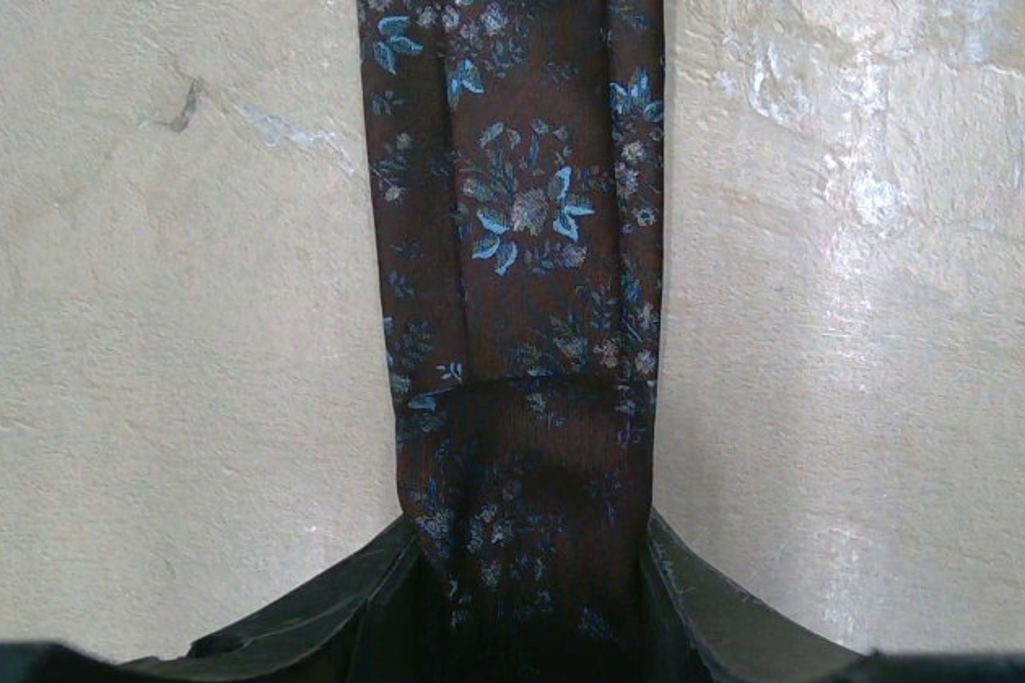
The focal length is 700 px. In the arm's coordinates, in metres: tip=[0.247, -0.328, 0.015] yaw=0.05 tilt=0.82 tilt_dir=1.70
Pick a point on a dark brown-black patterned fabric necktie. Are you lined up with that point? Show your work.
Dark brown-black patterned fabric necktie: at (511, 82)
Spot straight below the gripper: (540, 508)
Gap right in the image ≈ -0.007 m
Gap up in the image ≈ 0.088 m
Image right, in the arm's axes = (cos(yaw), sin(yaw)) = (cos(0.05), sin(0.05)) = (0.999, 0.050)
Image up, in the arm's axes = (-sin(yaw), cos(yaw)) = (-0.050, 0.999)
Move = gap right * image right + gap up * image up = -0.007 * (0.999, 0.050) + 0.088 * (-0.050, 0.999) = (-0.011, 0.088) m
Target = tip + move = (0.247, -0.328) + (-0.011, 0.088) = (0.236, -0.240) m
Distance to move = sqrt((-0.011)^2 + 0.088^2) = 0.089 m
Lined up (within 0.02 m)? 0.089 >= 0.02, so no
